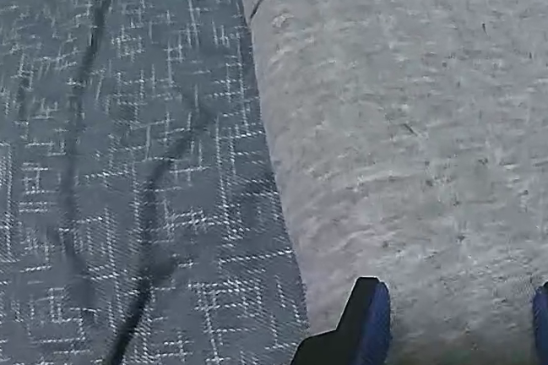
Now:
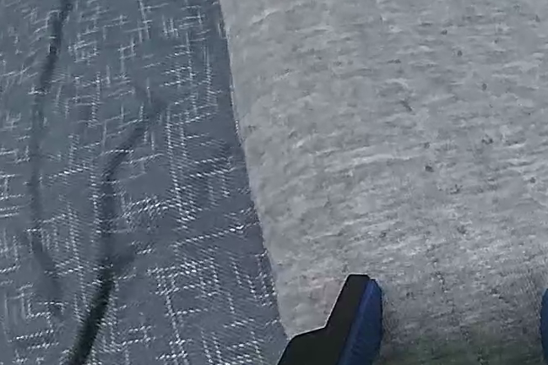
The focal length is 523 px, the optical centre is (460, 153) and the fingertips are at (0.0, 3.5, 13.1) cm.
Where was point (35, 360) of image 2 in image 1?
out of view
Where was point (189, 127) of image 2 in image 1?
[239, 143]
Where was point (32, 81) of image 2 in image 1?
[70, 71]
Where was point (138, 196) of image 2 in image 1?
[183, 208]
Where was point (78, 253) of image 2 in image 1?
[114, 260]
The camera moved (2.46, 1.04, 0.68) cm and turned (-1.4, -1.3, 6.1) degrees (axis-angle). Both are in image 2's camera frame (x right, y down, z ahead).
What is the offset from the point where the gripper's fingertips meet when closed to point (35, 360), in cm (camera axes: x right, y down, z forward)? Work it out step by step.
In image 1: out of view, so can't triangulate
Depth by eye: about 12.6 cm
Right of the camera: about -14.9 cm
Down from the camera: about 7.2 cm
Offset = (right, down, depth) - fingertips = (-14.9, 7.2, 12.6) - (0.0, 3.5, 13.1) = (-14.9, 3.7, -0.5) cm
Between the fingers? no
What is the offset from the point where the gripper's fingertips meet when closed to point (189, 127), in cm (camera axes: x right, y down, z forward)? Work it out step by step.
In image 1: (239, 143)
Lens distortion: too large to triangulate
Depth by eye: about 18.6 cm
Right of the camera: about -10.7 cm
Down from the camera: about -1.0 cm
Offset = (right, down, depth) - fingertips = (-10.7, -1.0, 18.6) - (0.0, 3.5, 13.1) = (-10.7, -4.5, 5.5) cm
Between the fingers? no
